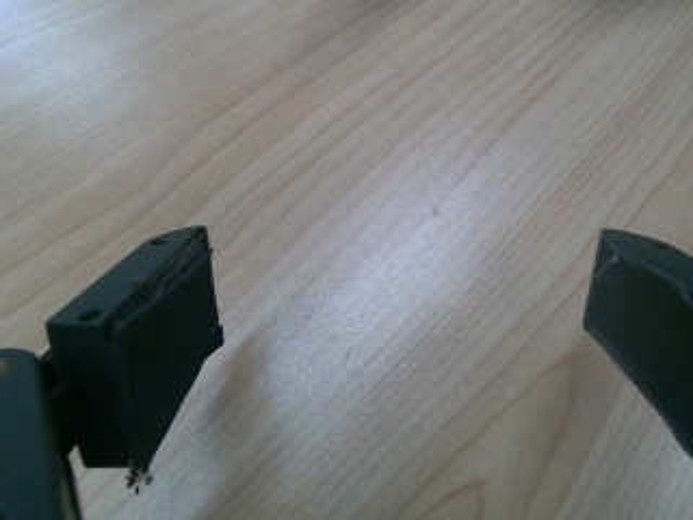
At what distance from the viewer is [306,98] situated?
0.531 ft

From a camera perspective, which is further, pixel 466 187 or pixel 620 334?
pixel 466 187

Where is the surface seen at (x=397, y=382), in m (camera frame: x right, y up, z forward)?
(0.013, -0.030, 0.116)

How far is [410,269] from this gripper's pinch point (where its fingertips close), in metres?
0.020

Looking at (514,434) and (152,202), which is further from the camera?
(152,202)

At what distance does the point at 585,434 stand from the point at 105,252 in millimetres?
134

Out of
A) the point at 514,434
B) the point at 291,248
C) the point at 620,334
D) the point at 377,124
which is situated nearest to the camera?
the point at 620,334

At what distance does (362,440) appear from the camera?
109 millimetres

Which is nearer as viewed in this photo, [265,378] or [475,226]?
[265,378]

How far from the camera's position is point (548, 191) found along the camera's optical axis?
0.142 m

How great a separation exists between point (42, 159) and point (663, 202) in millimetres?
193

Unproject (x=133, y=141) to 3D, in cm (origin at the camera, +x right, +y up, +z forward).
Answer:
(-6.8, 3.8, 15.3)

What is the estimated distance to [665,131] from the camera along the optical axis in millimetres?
154

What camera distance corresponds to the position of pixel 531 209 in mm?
140

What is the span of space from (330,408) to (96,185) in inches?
3.82

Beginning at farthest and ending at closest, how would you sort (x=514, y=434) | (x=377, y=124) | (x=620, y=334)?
(x=377, y=124) > (x=514, y=434) > (x=620, y=334)

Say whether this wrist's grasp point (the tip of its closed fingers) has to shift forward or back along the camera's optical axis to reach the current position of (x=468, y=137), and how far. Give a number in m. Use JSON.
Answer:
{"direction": "forward", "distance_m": 0.042}

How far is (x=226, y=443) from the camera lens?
0.110 metres

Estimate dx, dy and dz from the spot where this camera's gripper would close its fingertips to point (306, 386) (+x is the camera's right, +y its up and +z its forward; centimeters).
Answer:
(-2.6, -2.9, 0.5)

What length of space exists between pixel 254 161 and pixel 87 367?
0.093 meters

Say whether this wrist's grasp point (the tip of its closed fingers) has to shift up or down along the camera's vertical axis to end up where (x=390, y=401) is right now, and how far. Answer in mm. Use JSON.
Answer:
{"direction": "down", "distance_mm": 32}

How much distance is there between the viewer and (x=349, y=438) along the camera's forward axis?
110 millimetres

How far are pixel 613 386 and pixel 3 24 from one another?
237 millimetres

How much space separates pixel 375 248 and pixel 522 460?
0.215 ft

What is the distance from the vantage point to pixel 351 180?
0.476ft

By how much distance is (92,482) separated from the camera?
106 mm

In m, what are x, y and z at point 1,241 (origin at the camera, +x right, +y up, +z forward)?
(-0.096, 0.005, 0.136)
